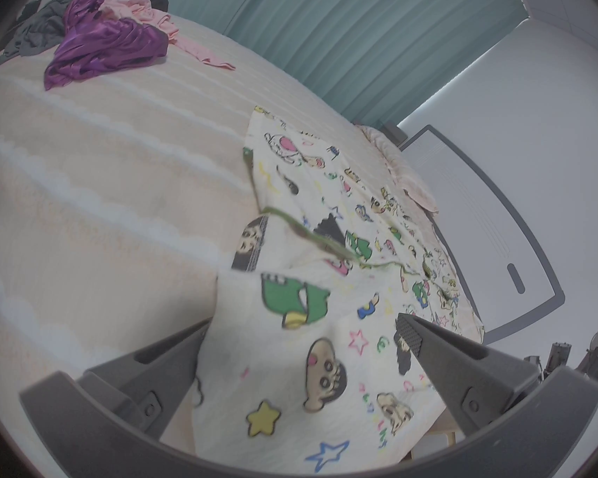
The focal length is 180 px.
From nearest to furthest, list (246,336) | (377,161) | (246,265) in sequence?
(246,336) < (246,265) < (377,161)

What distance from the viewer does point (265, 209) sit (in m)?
0.144

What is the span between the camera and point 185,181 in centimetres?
12.5

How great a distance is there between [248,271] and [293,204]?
0.075 metres

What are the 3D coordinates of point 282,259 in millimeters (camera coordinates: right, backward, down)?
(-12, -136, 15)

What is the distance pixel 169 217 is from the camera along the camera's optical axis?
0.105m

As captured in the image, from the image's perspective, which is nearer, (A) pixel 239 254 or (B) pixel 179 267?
(B) pixel 179 267

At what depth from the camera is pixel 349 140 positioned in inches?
24.56

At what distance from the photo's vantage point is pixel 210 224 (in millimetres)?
123

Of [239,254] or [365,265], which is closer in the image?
[239,254]

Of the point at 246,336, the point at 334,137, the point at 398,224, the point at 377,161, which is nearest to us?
the point at 246,336

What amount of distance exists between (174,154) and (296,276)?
0.477ft

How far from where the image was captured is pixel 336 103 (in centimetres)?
123.2

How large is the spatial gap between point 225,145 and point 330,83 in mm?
1463

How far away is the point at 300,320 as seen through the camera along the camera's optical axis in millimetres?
114

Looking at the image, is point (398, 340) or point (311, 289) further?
point (398, 340)

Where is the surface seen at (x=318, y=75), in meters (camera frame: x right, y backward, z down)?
(0.132, -1.033, -1.220)

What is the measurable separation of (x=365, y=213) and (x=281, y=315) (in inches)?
9.37

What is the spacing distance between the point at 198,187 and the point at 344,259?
5.84 inches

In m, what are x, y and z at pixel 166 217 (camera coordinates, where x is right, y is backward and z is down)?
(-0.087, -0.104, -0.013)

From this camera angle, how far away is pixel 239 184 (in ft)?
0.520

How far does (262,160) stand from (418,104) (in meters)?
1.886

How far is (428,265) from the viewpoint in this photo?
0.388 meters
